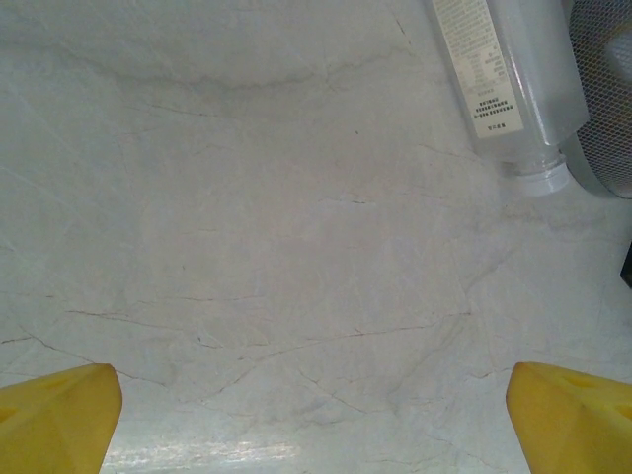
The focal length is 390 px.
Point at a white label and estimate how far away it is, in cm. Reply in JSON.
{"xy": [466, 22], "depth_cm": 22.8}
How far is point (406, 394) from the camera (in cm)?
25.5
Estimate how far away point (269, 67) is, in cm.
20.2
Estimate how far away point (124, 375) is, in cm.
17.3
